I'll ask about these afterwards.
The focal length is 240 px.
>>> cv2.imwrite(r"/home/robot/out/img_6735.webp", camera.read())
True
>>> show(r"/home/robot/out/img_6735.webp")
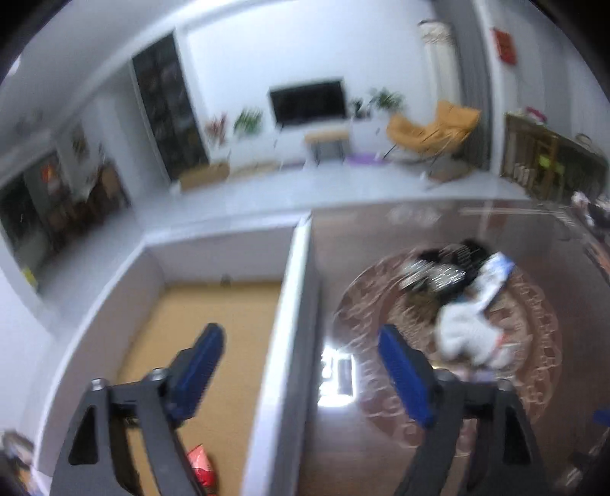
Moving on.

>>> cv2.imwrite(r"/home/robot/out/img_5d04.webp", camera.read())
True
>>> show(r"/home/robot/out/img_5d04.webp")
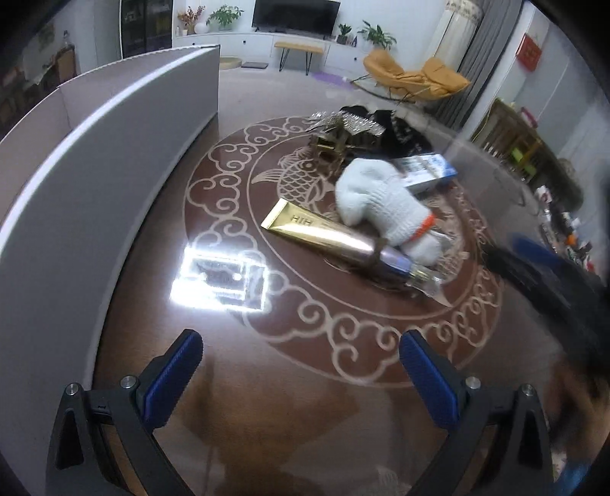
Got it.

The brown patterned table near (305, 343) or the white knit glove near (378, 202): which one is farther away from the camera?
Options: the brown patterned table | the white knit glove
the white knit glove
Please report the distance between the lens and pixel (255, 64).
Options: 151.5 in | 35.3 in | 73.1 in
73.1 in
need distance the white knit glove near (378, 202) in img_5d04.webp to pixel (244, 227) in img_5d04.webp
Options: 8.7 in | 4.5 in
4.5 in
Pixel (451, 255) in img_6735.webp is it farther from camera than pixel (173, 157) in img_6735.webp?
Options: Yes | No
No
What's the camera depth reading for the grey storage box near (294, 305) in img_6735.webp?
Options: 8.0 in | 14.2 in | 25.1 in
8.0 in
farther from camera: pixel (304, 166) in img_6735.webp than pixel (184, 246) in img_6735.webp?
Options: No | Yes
Yes
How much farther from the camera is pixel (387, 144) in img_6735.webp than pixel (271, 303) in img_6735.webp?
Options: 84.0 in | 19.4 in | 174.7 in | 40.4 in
84.0 in
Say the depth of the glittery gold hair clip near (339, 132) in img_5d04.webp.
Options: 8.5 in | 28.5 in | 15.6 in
8.5 in
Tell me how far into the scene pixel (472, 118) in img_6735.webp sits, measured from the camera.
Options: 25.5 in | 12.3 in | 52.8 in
52.8 in
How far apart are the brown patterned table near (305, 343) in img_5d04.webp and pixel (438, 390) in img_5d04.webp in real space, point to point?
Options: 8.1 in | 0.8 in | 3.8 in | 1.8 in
3.8 in
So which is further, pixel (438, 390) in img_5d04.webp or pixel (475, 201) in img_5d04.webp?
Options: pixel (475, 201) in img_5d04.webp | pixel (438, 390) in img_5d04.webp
pixel (475, 201) in img_5d04.webp
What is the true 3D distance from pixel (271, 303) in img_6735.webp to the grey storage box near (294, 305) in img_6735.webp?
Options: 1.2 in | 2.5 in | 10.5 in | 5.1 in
5.1 in
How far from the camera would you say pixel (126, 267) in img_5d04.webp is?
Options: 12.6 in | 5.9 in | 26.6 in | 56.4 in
5.9 in
